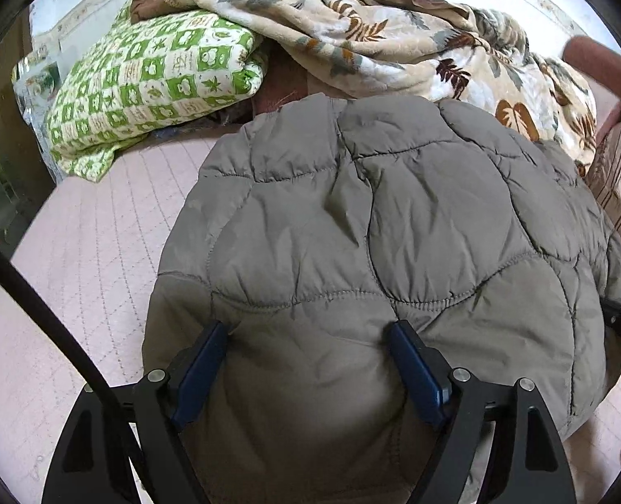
Need depth of the spot at (232, 200) from the camera. Answer in centimetres. Tell me briefly.
From the viewpoint of this photo, the spot at (232, 200) is 16.6 cm away.
Give an estimate of the distance between the spot at (494, 176) and the spot at (215, 236). Answer in centimetres. Tell me briefly.
The estimated distance from the spot at (215, 236) to the spot at (494, 176) is 18.4 cm.
Is the separation between the spot at (489, 78) and the camera under 70 cm?
yes
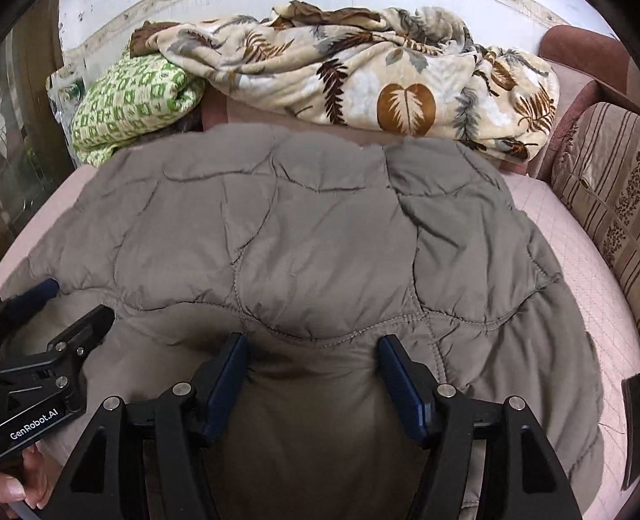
Need depth of the spot at (459, 339) from the camera. Answer in centimetres. Tell me briefly.
From the viewpoint of this photo, the spot at (459, 339) is 10.2 cm away.
Give an estimate of the distance between the spot at (185, 112) and the spot at (235, 177). Answer in centimetres. Tell me briefly.
The estimated distance from the spot at (235, 177) to the spot at (185, 112) is 46.3 cm.
Is the separation between the spot at (380, 114) and the camera under 70 cm?
yes
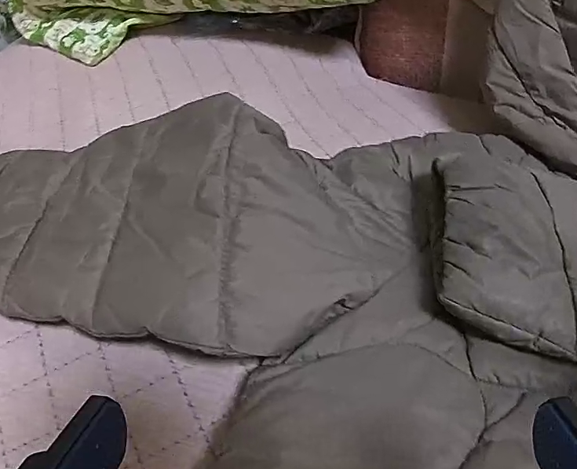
Need depth of the spot at (227, 331) from the camera. Answer in centimetres. Tell me briefly.
From the viewpoint of this photo, the spot at (227, 331) is 21.5 cm away.
Give an estimate of the distance between the spot at (380, 291) and the spot at (509, 154). Answer in centimetres. Tell me briefly.
The estimated distance from the spot at (509, 154) to the spot at (380, 291) is 19.1 cm.
Is the separation between the spot at (36, 122) and the camera under 80 cm?
yes
